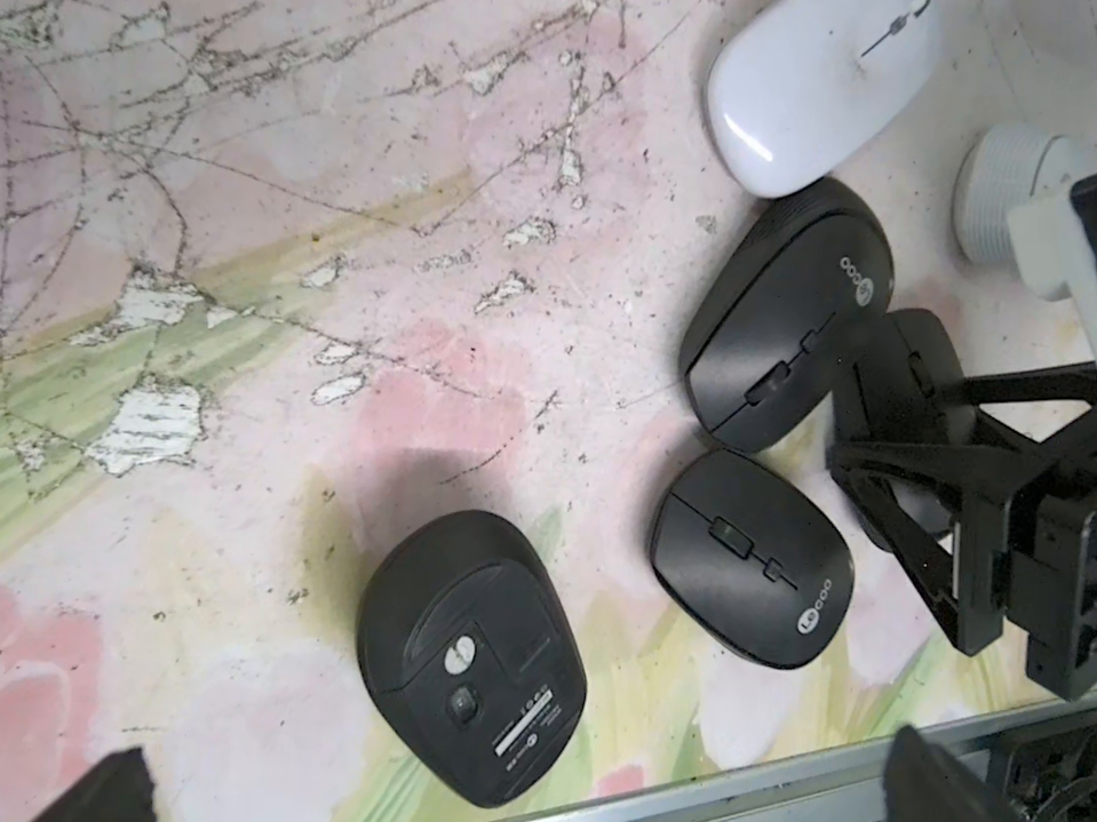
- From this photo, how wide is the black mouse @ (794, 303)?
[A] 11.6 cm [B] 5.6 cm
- B
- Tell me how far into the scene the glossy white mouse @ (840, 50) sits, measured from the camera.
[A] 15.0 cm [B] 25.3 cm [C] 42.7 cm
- B
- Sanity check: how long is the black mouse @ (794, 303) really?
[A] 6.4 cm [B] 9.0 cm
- B
